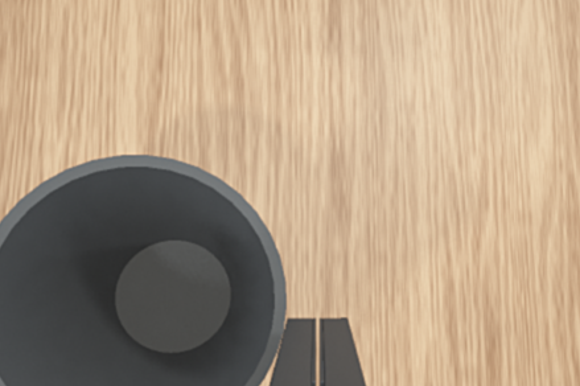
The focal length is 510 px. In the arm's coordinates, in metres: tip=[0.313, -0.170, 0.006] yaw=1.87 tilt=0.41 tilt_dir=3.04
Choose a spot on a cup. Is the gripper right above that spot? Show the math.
Cup: pixel (126, 303)
Where the gripper would land: (280, 329)
Gap right in the picture ≈ -0.061 m
Gap up in the picture ≈ 0.012 m
Picture right, in the arm's axes = (cos(yaw), sin(yaw)) = (cos(1.87), sin(1.87)) = (-0.295, 0.956)
Picture up, in the arm's axes = (-sin(yaw), cos(yaw)) = (-0.956, -0.295)
Move = gap right × picture right + gap up × picture up = -0.061 × (-0.295, 0.956) + 0.012 × (-0.956, -0.295) = (0.007, -0.062) m
New position = tip + move = (0.313, -0.170) + (0.007, -0.062) = (0.320, -0.232) m
Length of the move = √(0.007² + (-0.062)²) = 0.062 m
Lined up (within 0.02 m)? 0.062 ≥ 0.02, so no
